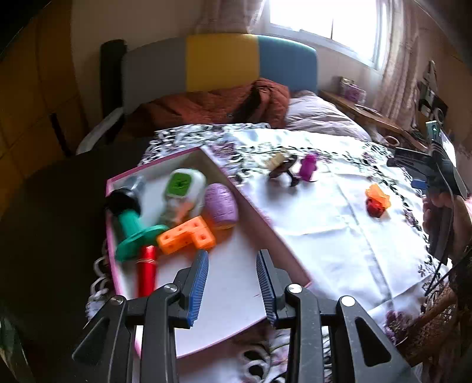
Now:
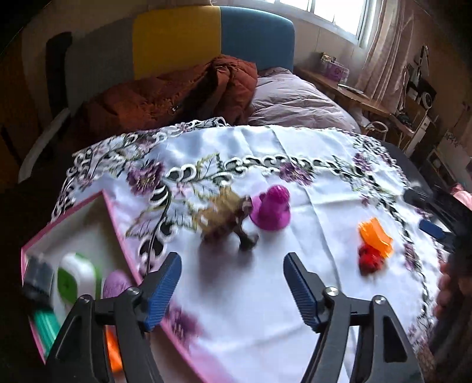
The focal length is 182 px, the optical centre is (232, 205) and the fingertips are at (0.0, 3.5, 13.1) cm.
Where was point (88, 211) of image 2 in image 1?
[188, 157]
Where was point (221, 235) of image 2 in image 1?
[278, 175]
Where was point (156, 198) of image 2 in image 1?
[233, 159]
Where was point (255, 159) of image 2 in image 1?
[294, 147]
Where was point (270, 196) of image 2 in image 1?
[306, 159]
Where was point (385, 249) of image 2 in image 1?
[384, 202]
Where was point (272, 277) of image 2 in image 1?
[310, 202]
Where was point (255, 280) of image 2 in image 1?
[300, 201]
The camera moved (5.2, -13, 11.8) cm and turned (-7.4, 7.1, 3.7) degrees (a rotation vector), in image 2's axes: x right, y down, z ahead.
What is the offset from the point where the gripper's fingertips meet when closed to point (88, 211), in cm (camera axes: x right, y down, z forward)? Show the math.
In image 1: (188, 157)
Lens distortion: large, but it has little effect on this depth
With the camera's turn undone = (188, 157) rotated by (7.4, -7.1, -3.7) degrees = (157, 132)
Shift in y = 132 - 211 = -79 px
Pixels from centre = 132 - 205 = -73 px
Depth = (focal length × move down - pixels from centre × move ahead) / shift = (182 × (-13) - (-73) × 11.8) / (-79) = (-2366 - (-861.4)) / (-79) = -1504.6 / (-79) = 19.0 cm
Right of the camera ≈ -19.5 cm
Down from the camera ≈ 0.8 cm
Offset = (right, down, depth) - fingertips = (-19.5, 0.8, 19.0) - (0.0, 3.5, 13.1) = (-19.5, -2.7, 5.9) cm
Between the fingers? no
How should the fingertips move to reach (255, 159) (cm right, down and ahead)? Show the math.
In image 1: (294, 147)
Lens distortion: too large to triangulate
Estimated depth ≈ 28.7 cm
Right of the camera ≈ 3.8 cm
Down from the camera ≈ -7.5 cm
Offset = (right, down, depth) - fingertips = (3.8, -7.5, 28.7) - (0.0, 3.5, 13.1) = (3.8, -11.0, 15.6) cm
Between the fingers? no
